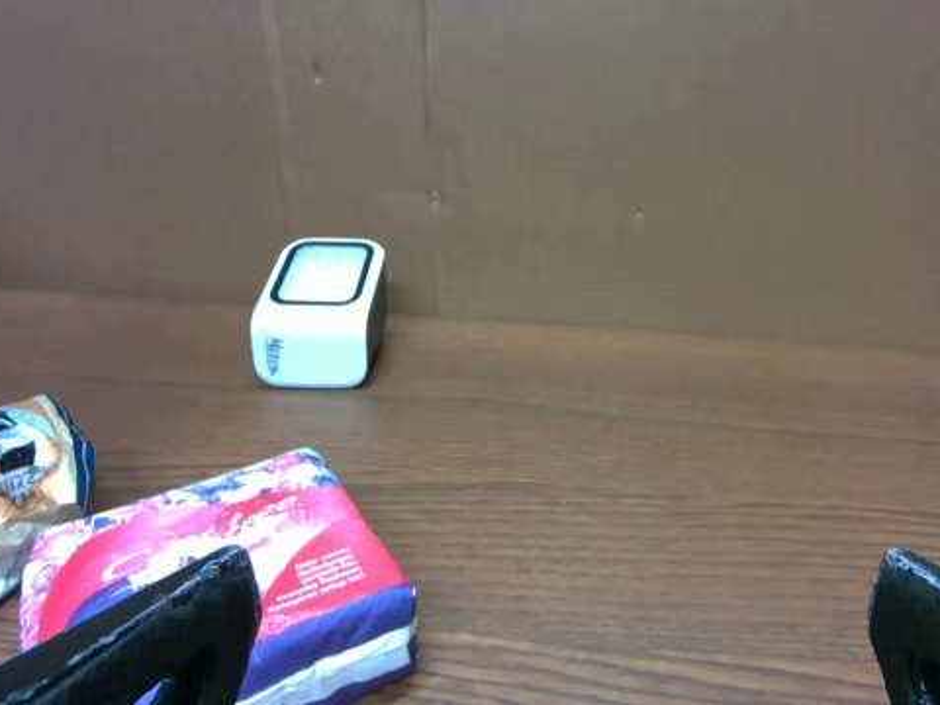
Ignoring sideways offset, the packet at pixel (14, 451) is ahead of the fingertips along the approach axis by 7.4 inches.
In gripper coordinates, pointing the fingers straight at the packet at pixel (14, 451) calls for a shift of 10.6 inches left and 4.0 inches down.
